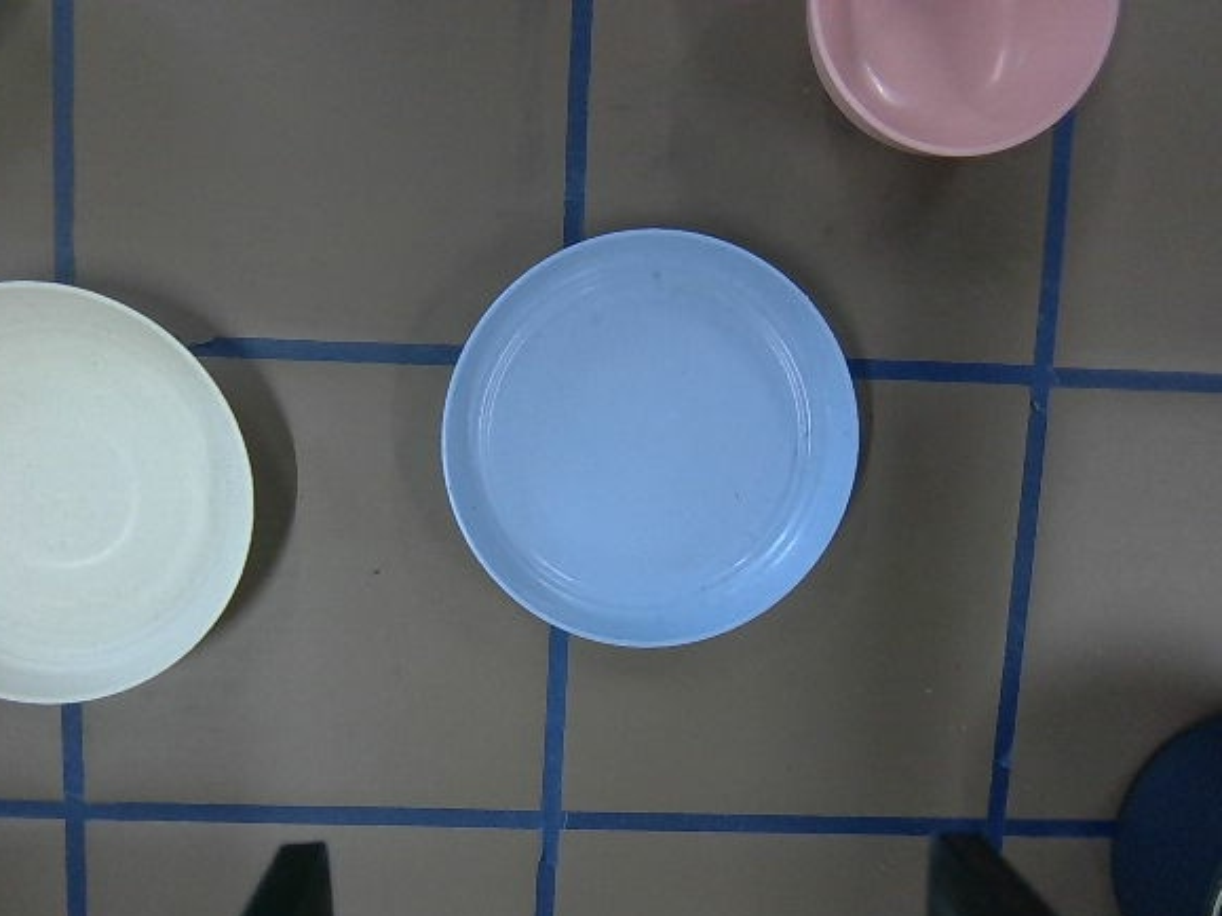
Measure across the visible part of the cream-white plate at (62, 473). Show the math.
True size ≈ 20.1 cm
Edges: (62, 285), (62, 701)
Apparent size = 701 - 285 = 416 px
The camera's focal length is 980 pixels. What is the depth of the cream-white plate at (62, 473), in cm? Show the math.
Distance from the camera = focal length × true size / apparent size = 980 × 20.1 / 416 = 47.4 cm
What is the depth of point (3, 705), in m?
0.501
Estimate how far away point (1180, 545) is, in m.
0.513
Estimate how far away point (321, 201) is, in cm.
47.7
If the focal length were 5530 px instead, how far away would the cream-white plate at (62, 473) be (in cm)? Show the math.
Distance from the camera = focal length × true size / apparent size = 5530 × 20.1 / 416 = 267.2 cm
